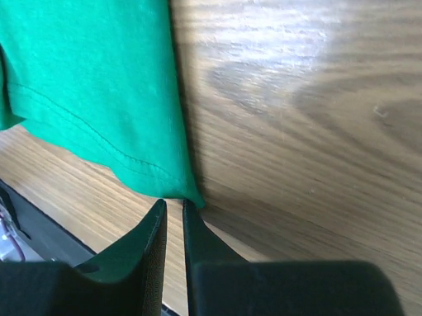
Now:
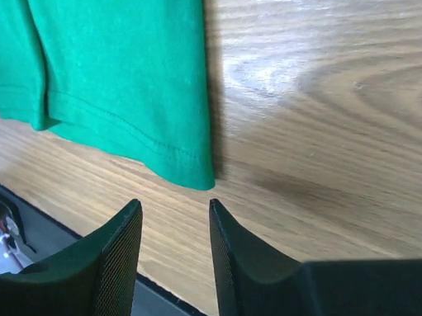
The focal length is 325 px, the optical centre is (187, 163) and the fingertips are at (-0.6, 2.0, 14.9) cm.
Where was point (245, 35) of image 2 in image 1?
[225, 30]
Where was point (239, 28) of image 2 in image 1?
[217, 19]
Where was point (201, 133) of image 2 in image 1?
[176, 149]
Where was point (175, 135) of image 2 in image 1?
[147, 149]
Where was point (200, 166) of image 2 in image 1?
[181, 186]
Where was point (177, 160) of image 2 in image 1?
[155, 177]
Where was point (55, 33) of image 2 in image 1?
[4, 15]
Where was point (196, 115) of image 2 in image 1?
[167, 130]
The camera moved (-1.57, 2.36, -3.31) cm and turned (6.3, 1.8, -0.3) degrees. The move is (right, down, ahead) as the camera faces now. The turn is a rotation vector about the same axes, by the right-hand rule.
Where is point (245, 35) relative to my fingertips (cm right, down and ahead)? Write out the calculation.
Match in image 1: (225, 30)
Lens distortion: small
Corrected for the turn = (225, 30) rotated by (-6.3, -1.8, 0.3) degrees = (214, 71)
Shift in y = 71 − 35 = 36 px
Pixels from centre = 71 − 163 = -92 px
Depth = (focal length × move down − pixels from centre × move ahead) / shift = (325 × 2.36 − (-92) × (-3.31)) / 36 = (767 − 304.52) / 36 = 462.48 / 36 = 12.8 cm
Right of the camera = (x − centre x) × depth / focal length = (245 − 187) × 12.8 / 325 = 2.3 cm
Down from the camera = (y − centre y) × depth / focal length = (35 − 163) × 12.8 / 325 = -5.0 cm
From the fingertips = (right, down, depth) − fingertips = (2.3, -5.0, 12.8) − (-0.6, 2.0, 14.9) = (2.9, -7.0, -2.1) cm
If I closed now, would that point be between the fingertips? no
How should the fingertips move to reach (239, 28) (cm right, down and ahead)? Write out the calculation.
Match in image 1: (217, 19)
Lens distortion: small
Corrected for the turn = (217, 19) rotated by (-6.3, -1.8, 0.3) degrees = (206, 60)
Shift in x = 206 − 239 = -33 px
Pixels from centre = 206 − 187 = 19 px
Depth = (focal length × move right − pixels from centre × move ahead) / shift = (325 × (-1.57) − 19 × (-3.31)) / (-33) = (-510.25 − (-62.89)) / (-33) = -447.36 / (-33) = 13.6 cm
Right of the camera = (x − centre x) × depth / focal length = (239 − 187) × 13.6 / 325 = 2.2 cm
Down from the camera = (y − centre y) × depth / focal length = (28 − 163) × 13.6 / 325 = -5.6 cm
From the fingertips = (right, down, depth) − fingertips = (2.2, -5.6, 13.6) − (-0.6, 2.0, 14.9) = (2.8, -7.6, -1.3) cm
If I closed now, would that point be between the fingertips? no
